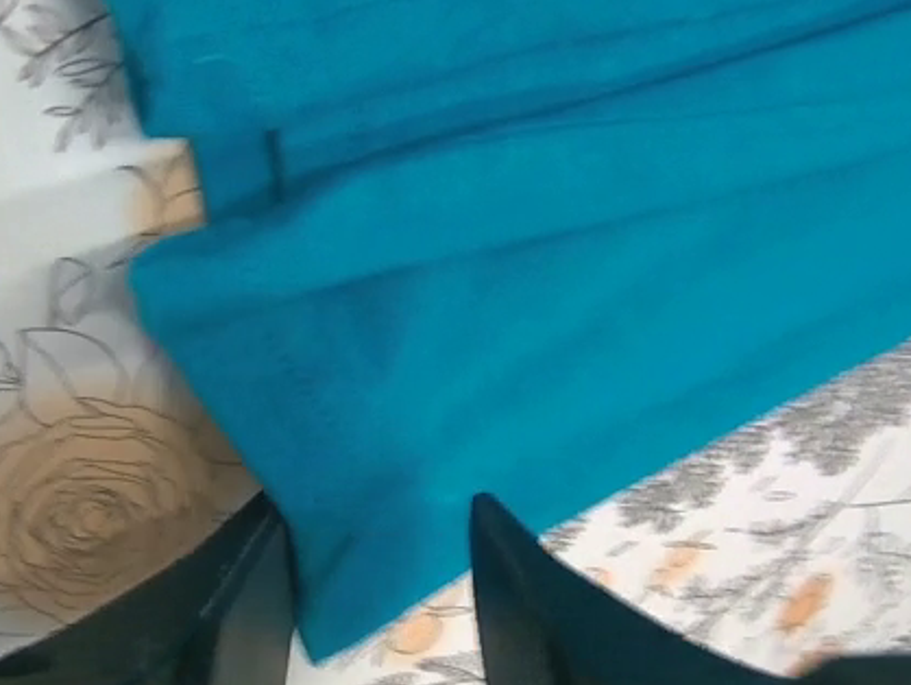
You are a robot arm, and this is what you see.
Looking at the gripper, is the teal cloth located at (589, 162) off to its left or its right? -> Right for the teal cloth located at (589, 162).
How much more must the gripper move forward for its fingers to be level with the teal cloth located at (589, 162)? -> Estimated 40 mm.
